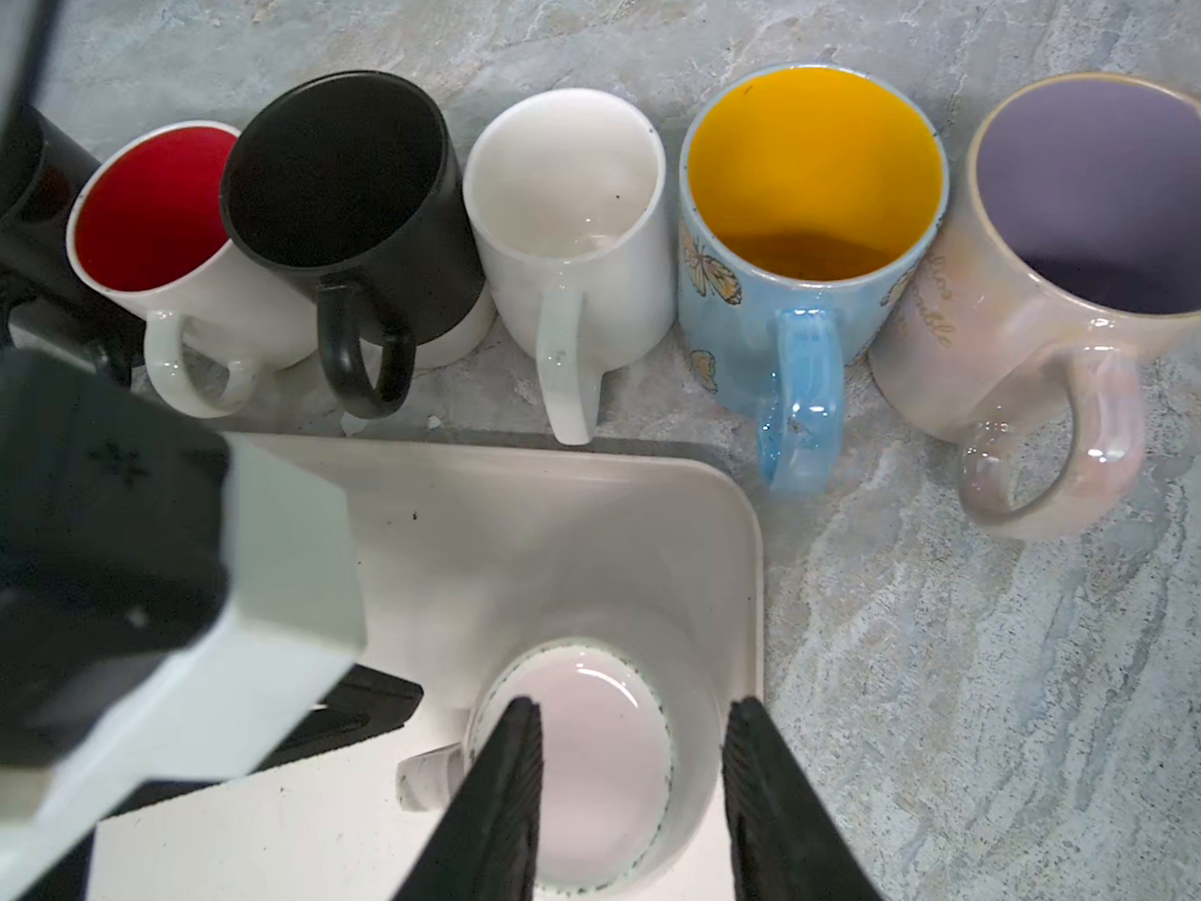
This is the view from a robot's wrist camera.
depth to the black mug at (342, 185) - 27.2 centimeters
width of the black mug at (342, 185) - 7.0 centimeters
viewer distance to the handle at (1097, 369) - 17.3 centimeters
